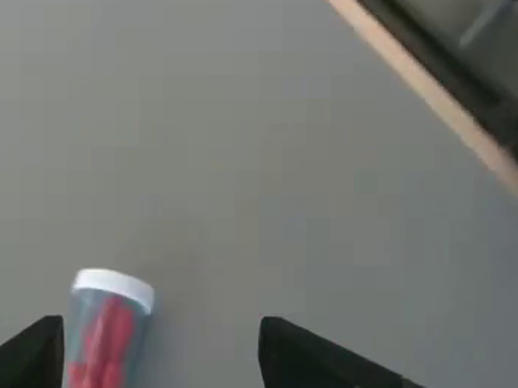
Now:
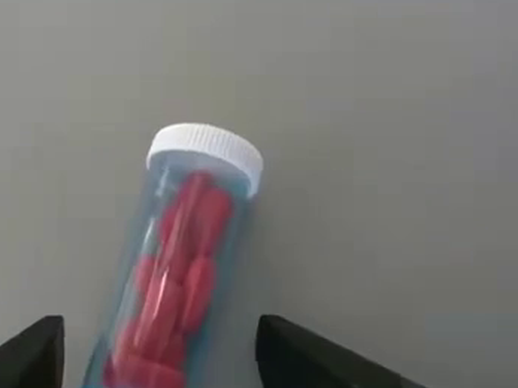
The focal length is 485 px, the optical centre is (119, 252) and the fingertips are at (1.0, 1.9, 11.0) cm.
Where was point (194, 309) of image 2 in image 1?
out of view
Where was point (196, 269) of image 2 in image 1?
[109, 372]
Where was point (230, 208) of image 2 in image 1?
[132, 328]
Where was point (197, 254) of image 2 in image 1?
[109, 361]
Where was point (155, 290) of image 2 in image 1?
out of view
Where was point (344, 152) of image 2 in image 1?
[218, 281]
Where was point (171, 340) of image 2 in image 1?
out of view
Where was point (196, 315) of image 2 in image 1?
out of view
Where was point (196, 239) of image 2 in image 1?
[108, 350]
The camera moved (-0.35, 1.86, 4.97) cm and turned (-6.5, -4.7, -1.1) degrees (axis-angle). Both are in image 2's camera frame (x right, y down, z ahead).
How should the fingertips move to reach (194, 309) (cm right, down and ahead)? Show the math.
In image 1: out of view, so can't triangulate
Depth by eye ≈ 10.5 cm
Right of the camera = (x − centre x) × depth ÷ focal length = (194 − 119) × 10.5 ÷ 485 = 1.6 cm
Down from the camera = (y − centre y) × depth ÷ focal length = (309 − 252) × 10.5 ÷ 485 = 1.2 cm
Offset = (right, down, depth) − fingertips = (1.6, 1.2, 10.5) − (1.0, 1.9, 11.0) = (0.6, -0.7, -0.5) cm
Would the fingertips close on that exact spot? yes
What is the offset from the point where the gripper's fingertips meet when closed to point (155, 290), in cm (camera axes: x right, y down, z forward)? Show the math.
In image 1: out of view, so can't triangulate
Depth by eye ≈ 10.6 cm
Right of the camera = (x − centre x) × depth ÷ focal length = (155 − 119) × 10.6 ÷ 485 = 0.8 cm
Down from the camera = (y − centre y) × depth ÷ focal length = (290 − 252) × 10.6 ÷ 485 = 0.8 cm
Offset = (right, down, depth) − fingertips = (0.8, 0.8, 10.6) − (1.0, 1.9, 11.0) = (-0.2, -1.1, -0.4) cm
Would the fingertips close on that exact spot? maybe
